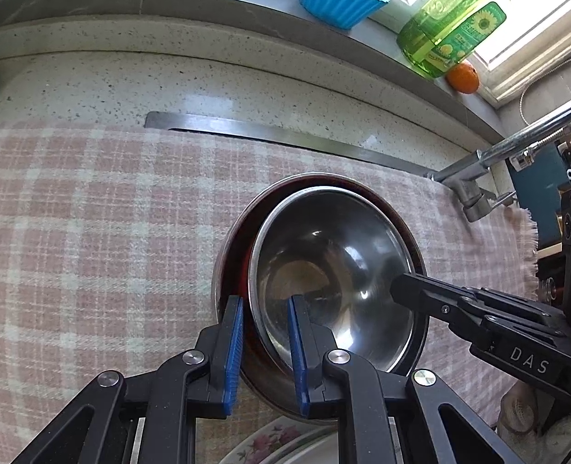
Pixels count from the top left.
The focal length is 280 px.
farther object (the spot at <369, 380> | the orange)	the orange
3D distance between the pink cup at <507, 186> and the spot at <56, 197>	can't see any pink cup
distance from camera to the spot at <503, 246>	16.3 inches
the steel strip at <273, 132> distance from lens	11.0 inches
the green bottle depth (from camera)	10.0 inches
